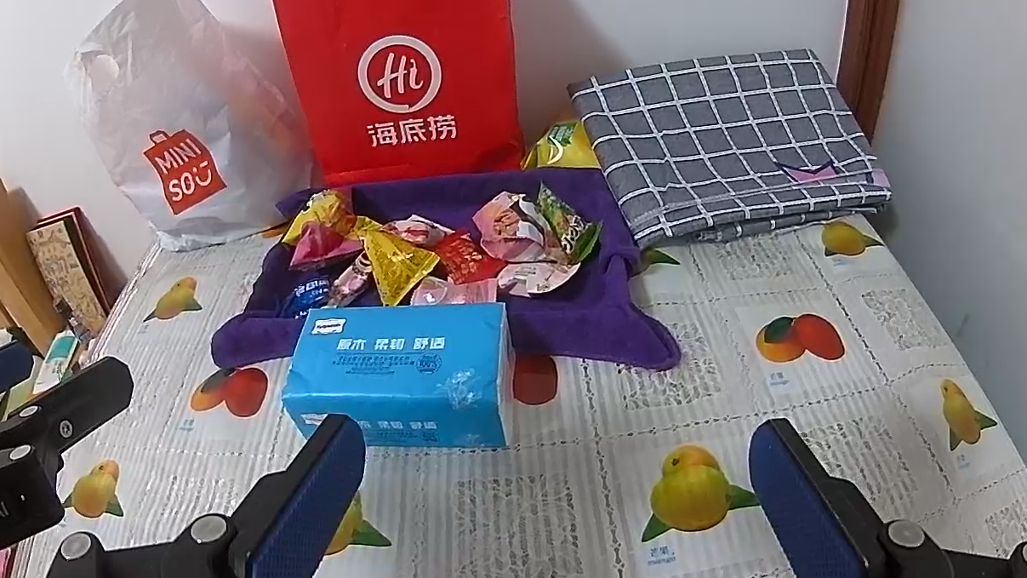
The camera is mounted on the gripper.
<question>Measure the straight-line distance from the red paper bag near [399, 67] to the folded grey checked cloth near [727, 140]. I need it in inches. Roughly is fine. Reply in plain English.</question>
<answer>Approximately 14in.</answer>
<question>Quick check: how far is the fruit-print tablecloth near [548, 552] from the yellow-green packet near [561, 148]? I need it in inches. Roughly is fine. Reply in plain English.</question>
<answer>Straight line: 16in.</answer>
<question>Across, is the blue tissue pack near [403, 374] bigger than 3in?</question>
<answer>Yep.</answer>
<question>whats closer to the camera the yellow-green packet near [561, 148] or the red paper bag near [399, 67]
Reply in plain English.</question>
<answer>I'd say the red paper bag.</answer>
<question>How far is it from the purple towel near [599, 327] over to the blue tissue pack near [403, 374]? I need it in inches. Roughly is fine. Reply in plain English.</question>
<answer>6in or so.</answer>
